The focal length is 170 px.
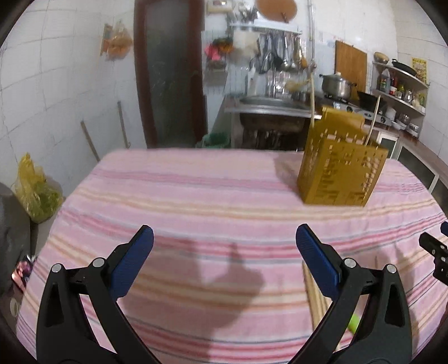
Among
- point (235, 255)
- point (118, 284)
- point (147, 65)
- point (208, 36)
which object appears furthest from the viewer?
point (147, 65)

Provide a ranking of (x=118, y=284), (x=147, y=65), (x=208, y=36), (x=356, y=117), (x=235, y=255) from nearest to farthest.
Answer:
(x=118, y=284) → (x=235, y=255) → (x=356, y=117) → (x=208, y=36) → (x=147, y=65)

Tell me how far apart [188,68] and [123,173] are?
1.299m

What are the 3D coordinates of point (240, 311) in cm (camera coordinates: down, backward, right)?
(14.1, -15.0, 1.8)

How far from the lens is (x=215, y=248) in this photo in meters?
0.219

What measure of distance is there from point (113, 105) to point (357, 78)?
7.920ft

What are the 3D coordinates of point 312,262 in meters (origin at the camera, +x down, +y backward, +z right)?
(0.045, -0.079, 0.048)

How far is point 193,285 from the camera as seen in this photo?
175mm

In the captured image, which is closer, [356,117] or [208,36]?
[356,117]

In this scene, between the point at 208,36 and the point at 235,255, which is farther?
the point at 208,36

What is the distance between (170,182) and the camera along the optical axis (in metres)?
0.333

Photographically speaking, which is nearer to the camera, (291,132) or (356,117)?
(356,117)

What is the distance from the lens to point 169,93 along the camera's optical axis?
1.373m

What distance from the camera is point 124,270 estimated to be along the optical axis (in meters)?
0.066

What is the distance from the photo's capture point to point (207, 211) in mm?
272

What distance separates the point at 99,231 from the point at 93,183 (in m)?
0.156

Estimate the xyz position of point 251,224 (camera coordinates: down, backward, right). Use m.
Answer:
(0.064, -0.253, 0.041)

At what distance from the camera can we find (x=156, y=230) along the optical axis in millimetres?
238

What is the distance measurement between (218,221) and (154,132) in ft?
5.269

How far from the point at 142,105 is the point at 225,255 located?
1664mm

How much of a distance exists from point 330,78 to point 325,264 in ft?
4.450

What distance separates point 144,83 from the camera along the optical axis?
1.298 metres

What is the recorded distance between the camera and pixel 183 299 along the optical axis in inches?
6.31
